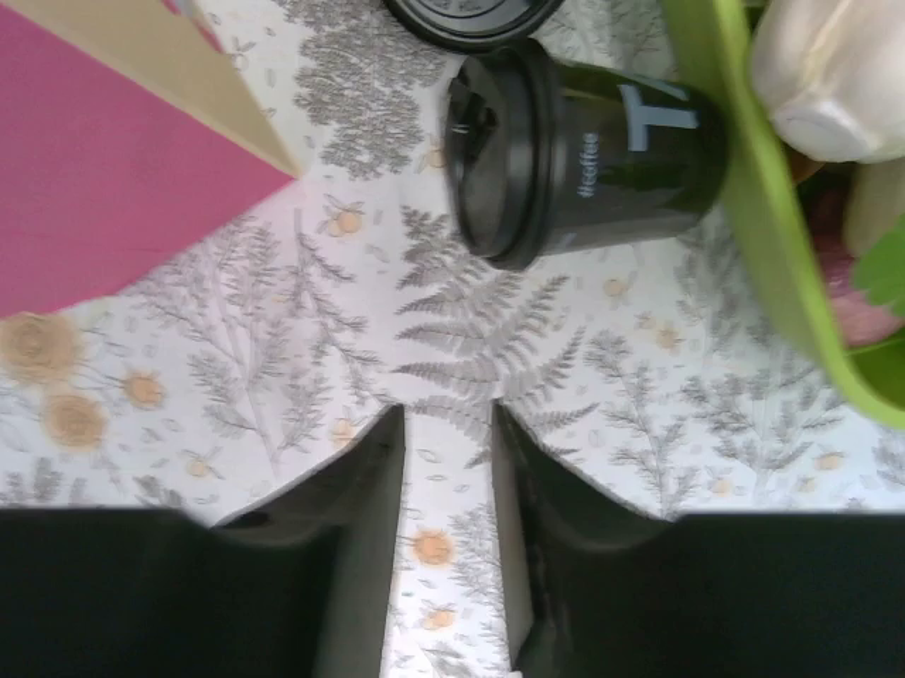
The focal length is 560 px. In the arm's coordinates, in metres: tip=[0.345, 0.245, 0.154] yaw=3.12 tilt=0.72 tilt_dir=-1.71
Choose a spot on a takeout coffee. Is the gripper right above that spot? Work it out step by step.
Takeout coffee: pixel (570, 156)
Going straight down, the gripper lands at: (423, 339)
Offset right in the image: about 0.046 m
Offset up in the image: about 0.076 m
Image right, in the arm's axes = (cos(yaw), sin(yaw)) = (cos(3.12), sin(3.12)) = (-1.000, 0.022)
Image up, in the arm's axes = (-sin(yaw), cos(yaw)) = (-0.022, -1.000)
Move = offset right * image right + offset up * image up = 0.046 * (-1.000, 0.022) + 0.076 * (-0.022, -1.000) = (-0.048, -0.075) m
Target = tip + move = (0.345, 0.245) + (-0.048, -0.075) = (0.297, 0.170) m
Length of the move = sqrt((-0.048)^2 + (-0.075)^2) = 0.089 m
Lined up (within 0.02 m)? 0.089 >= 0.02, so no
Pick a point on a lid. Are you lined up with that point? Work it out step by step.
Lid: pixel (454, 24)
Going straight down, the gripper lands at: (423, 339)
Offset right in the image: about 0.012 m
Offset up in the image: about 0.140 m
Image right, in the arm's axes = (cos(yaw), sin(yaw)) = (cos(3.12), sin(3.12)) = (-1.000, 0.022)
Image up, in the arm's axes = (-sin(yaw), cos(yaw)) = (-0.022, -1.000)
Move = offset right * image right + offset up * image up = 0.012 * (-1.000, 0.022) + 0.140 * (-0.022, -1.000) = (-0.015, -0.140) m
Target = tip + move = (0.345, 0.245) + (-0.015, -0.140) = (0.330, 0.105) m
Length of the move = sqrt((-0.015)^2 + (-0.140)^2) = 0.141 m
Lined up (within 0.02 m)? 0.141 >= 0.02, so no
